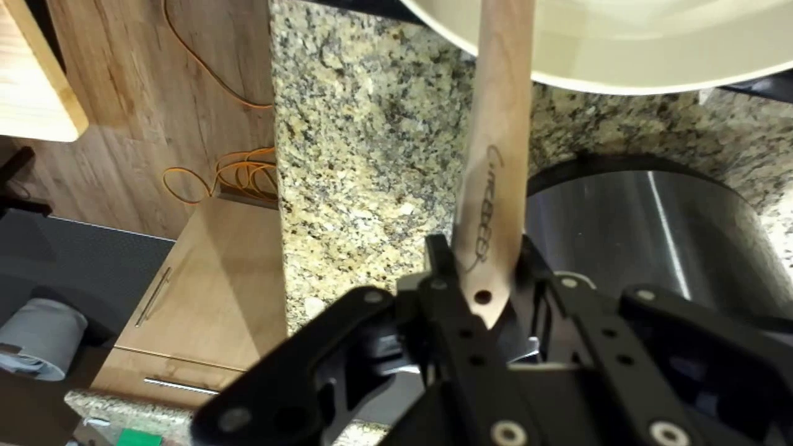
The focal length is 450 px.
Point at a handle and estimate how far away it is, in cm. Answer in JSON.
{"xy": [491, 200], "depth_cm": 14.6}
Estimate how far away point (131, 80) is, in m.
1.461
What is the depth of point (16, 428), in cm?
268.1
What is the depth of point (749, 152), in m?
0.360
